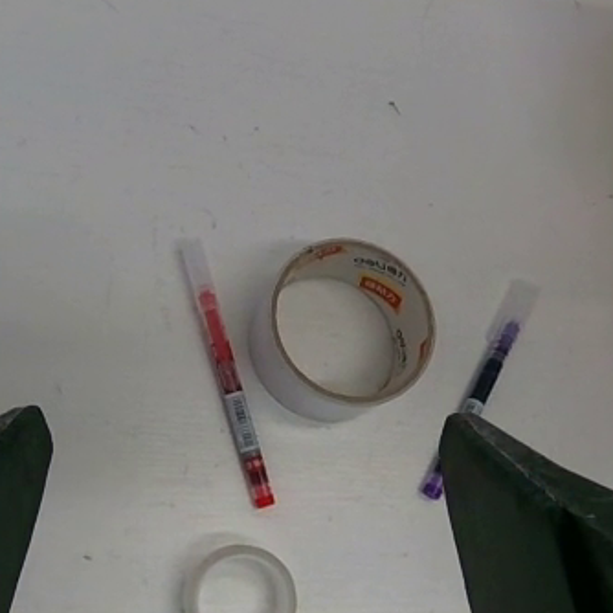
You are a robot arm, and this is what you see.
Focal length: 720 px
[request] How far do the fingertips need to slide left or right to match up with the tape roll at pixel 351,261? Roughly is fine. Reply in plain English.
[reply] About 5 cm right.
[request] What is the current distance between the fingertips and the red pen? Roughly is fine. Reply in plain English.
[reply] The fingertips are 21 cm from the red pen.
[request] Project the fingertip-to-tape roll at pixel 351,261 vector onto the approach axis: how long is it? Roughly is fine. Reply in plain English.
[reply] 19 cm ahead.
